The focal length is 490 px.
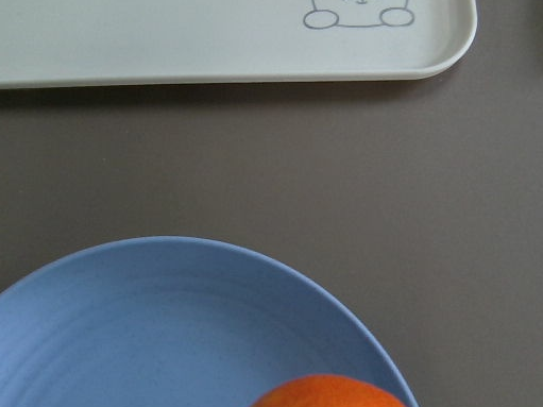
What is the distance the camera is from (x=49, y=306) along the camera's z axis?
8.82 inches

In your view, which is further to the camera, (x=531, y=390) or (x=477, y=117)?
(x=477, y=117)

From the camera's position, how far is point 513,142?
0.249 meters

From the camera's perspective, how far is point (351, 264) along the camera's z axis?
23.9 cm

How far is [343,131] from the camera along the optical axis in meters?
0.257

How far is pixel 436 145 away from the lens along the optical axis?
0.252 m

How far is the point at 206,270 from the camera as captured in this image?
0.222m

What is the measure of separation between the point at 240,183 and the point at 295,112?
0.048m

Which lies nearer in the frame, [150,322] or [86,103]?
[150,322]

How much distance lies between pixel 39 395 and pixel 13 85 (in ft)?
0.526

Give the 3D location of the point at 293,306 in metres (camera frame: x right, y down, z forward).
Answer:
(0.010, 0.046, 0.217)

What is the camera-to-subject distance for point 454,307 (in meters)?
0.230

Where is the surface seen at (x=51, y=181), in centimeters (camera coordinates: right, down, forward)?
(-11.6, -1.2, 26.1)

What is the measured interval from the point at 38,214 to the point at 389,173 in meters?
0.182

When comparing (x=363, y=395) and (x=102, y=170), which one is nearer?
(x=363, y=395)

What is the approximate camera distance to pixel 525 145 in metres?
0.248

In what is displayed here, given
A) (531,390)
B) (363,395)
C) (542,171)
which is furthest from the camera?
(542,171)

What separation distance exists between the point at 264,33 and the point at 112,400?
203 millimetres

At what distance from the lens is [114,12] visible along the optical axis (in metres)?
0.284

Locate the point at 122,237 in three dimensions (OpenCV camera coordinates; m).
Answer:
(-0.075, 0.017, 0.250)

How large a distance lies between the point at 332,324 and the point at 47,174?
0.167 metres

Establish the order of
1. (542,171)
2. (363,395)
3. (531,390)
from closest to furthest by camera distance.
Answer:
1. (363,395)
2. (531,390)
3. (542,171)

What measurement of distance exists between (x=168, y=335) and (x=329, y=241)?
8.9 cm
